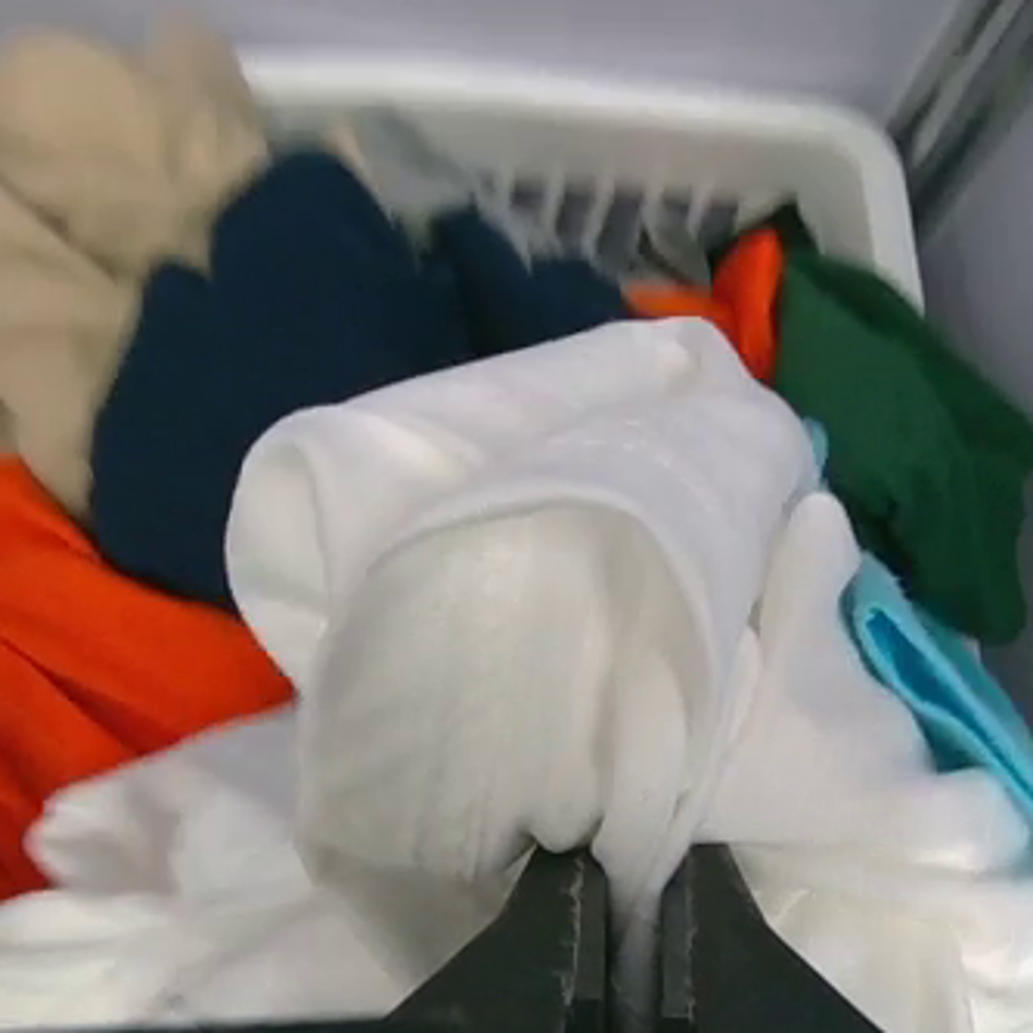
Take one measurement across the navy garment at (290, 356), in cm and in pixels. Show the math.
Real size ~ 13.3 cm
Opposite edges: (87, 507), (478, 217)
Apparent size = sqrt((478 - 87)**2 + (507 - 217)**2) = 487 px
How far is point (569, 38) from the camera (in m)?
0.424
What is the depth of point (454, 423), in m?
0.134
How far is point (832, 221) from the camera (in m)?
0.481
